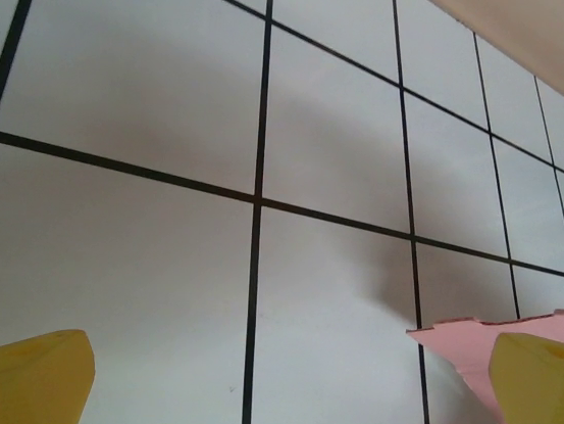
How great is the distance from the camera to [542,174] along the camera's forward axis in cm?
34.0

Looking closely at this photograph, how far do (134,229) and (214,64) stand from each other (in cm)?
8.5

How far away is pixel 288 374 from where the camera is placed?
16.3 cm

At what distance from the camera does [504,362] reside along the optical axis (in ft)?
0.29

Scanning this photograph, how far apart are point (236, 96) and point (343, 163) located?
66mm

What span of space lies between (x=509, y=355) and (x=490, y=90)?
0.30m

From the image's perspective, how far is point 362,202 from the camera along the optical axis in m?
0.21

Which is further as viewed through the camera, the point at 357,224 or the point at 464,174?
the point at 464,174

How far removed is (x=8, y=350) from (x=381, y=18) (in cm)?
27.2

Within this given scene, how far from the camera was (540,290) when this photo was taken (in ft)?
0.95

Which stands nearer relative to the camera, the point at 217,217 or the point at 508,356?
the point at 508,356

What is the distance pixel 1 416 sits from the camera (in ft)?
0.22

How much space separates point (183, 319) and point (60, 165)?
6.8 centimetres

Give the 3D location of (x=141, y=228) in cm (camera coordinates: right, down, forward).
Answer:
(-5.1, 0.6, 14.6)

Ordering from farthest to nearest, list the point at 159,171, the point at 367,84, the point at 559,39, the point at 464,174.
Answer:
the point at 559,39, the point at 464,174, the point at 367,84, the point at 159,171

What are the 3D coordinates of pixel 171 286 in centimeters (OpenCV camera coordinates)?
(-4.0, 2.7, 14.7)

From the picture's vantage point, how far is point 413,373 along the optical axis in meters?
0.20

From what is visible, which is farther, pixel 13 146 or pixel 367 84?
pixel 367 84

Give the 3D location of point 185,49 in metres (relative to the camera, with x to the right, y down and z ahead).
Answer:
(-0.043, -0.071, 0.175)

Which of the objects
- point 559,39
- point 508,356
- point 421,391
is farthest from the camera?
point 559,39

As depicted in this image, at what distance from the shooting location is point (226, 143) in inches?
6.89

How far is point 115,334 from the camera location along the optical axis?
0.13m

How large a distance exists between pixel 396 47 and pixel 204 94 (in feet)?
0.51
